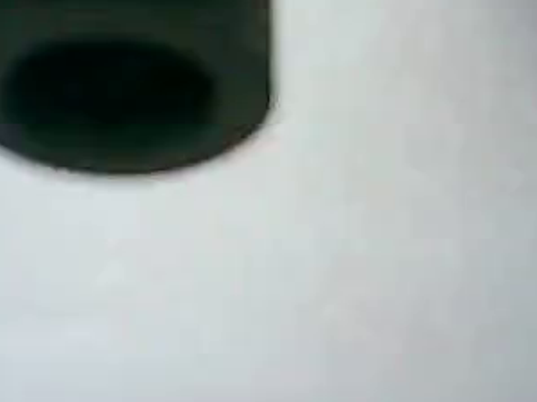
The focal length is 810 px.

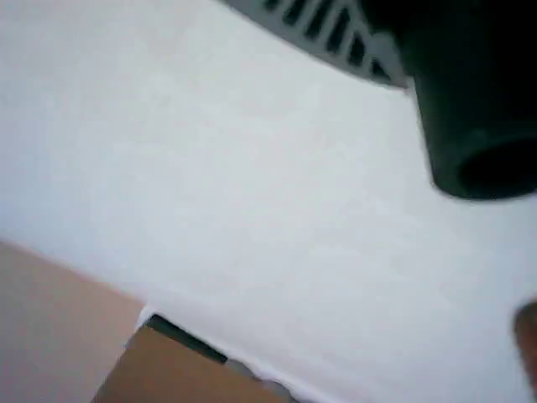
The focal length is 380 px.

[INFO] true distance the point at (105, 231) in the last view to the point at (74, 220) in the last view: 0.9 inches
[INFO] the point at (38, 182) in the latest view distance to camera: 10.3 inches
